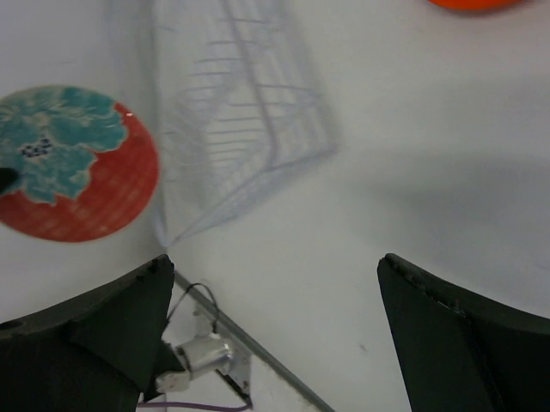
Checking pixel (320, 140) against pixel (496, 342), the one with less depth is pixel (496, 342).
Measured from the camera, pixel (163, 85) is 0.671m away.
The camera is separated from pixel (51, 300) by 0.774m.
